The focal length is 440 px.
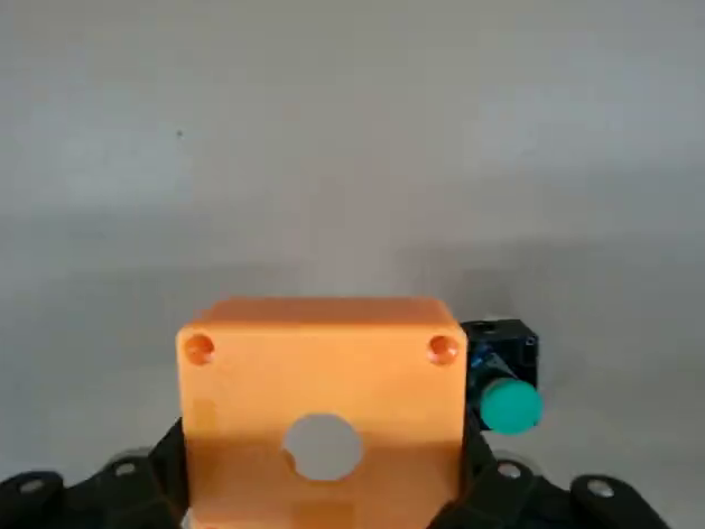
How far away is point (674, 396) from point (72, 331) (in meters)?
0.498

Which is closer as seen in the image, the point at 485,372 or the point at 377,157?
the point at 485,372

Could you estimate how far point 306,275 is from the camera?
0.338 metres

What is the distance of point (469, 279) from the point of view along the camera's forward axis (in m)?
0.338

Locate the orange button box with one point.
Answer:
(321, 417)

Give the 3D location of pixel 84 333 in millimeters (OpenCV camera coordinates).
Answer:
(-216, 56, 349)

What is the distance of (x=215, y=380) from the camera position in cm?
11.4

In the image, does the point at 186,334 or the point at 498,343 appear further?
the point at 498,343

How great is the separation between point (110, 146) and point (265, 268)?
144mm

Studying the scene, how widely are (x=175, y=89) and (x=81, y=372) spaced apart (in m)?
0.240

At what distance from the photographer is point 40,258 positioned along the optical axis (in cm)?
33.7

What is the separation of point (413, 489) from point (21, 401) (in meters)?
0.385

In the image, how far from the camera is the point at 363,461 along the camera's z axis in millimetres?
117

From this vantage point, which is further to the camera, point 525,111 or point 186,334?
point 525,111

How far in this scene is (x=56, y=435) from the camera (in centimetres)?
36.7

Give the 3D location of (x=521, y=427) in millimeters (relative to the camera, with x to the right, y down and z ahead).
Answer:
(108, 104, 272)

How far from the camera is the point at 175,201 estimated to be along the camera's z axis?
0.328m

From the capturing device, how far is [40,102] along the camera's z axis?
1.032ft
